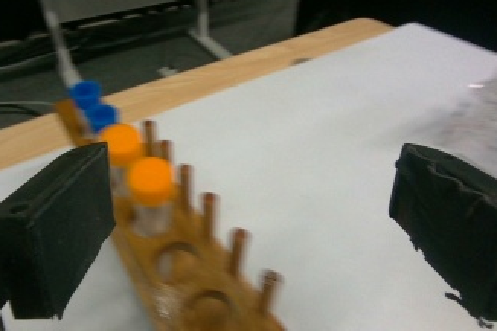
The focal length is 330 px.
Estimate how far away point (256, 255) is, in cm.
25.4
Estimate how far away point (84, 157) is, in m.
0.080
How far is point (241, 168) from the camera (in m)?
0.322
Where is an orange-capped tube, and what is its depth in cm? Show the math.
Position in the image: (150, 182)
Opposite edges: (131, 196), (173, 196)
Size in pixels = 173 - 131 = 42 px
True size ≈ 1.8 cm
Distance = focal length · true size / size in pixels = 330 · 1.8 / 42 = 14.1 cm
